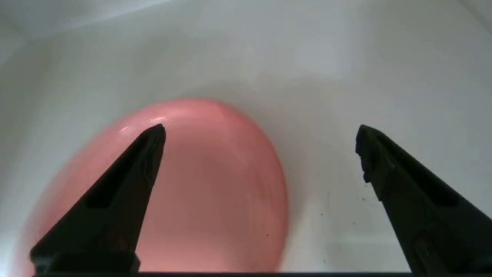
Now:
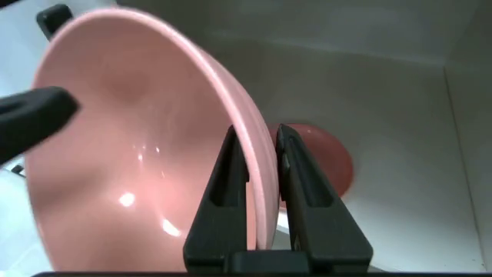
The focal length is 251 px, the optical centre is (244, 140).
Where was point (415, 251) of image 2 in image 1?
out of view
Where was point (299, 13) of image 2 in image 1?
out of view
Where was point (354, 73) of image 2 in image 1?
out of view
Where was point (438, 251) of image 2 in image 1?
out of view
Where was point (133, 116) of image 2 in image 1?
out of view
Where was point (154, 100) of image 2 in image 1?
out of view
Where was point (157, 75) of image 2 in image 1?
out of view
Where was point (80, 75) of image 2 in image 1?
out of view
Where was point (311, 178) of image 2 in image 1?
on the gripper
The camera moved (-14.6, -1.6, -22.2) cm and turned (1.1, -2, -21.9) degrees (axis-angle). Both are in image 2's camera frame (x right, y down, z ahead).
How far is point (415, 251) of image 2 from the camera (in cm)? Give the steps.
In image 1: out of view, so can't triangulate
Depth: about 29.3 cm
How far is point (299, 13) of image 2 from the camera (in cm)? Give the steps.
In image 1: out of view, so can't triangulate
Depth: about 58.0 cm
